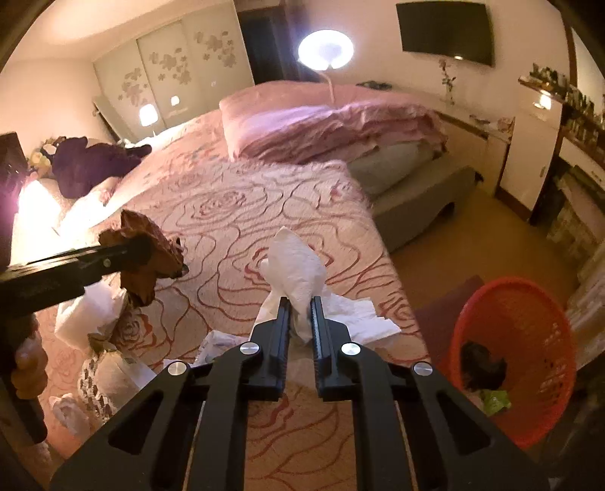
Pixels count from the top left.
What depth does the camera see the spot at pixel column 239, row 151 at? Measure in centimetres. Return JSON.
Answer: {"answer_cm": 61.2}
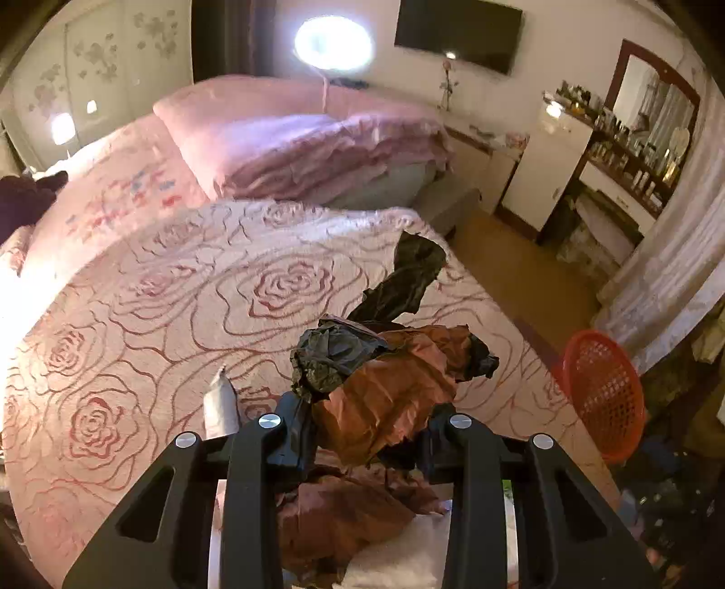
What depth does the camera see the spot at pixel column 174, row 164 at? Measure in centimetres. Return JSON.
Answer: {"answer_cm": 64.7}
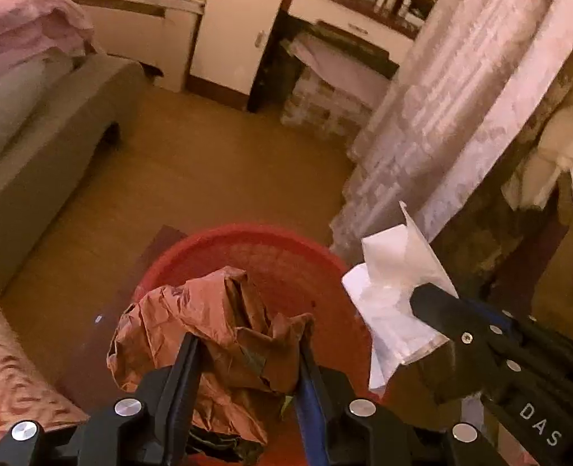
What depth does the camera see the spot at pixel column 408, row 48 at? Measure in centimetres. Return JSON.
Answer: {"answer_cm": 107.3}
